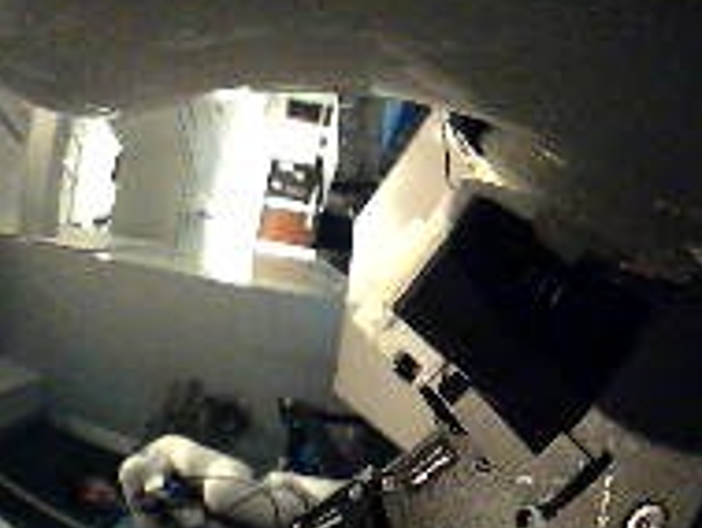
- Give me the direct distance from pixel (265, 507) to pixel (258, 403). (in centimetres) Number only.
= 221.2
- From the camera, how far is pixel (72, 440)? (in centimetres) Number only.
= 157.8
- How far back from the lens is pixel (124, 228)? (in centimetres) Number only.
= 300.9
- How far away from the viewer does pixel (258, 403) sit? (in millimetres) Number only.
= 2288
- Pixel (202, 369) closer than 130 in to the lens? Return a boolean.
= True
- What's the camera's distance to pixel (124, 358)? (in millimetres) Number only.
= 1947
